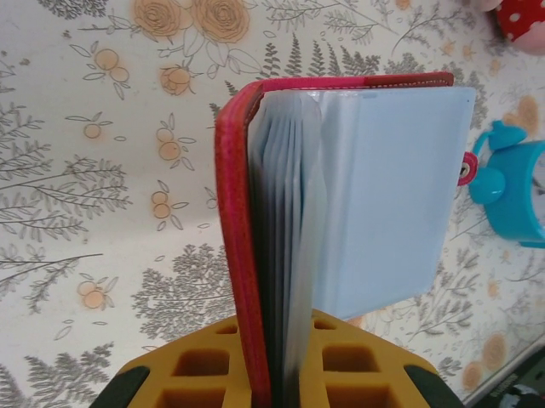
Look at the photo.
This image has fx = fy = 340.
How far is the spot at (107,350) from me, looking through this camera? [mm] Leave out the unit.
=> 189
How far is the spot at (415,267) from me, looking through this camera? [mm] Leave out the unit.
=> 147
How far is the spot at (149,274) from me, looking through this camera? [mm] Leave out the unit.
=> 199
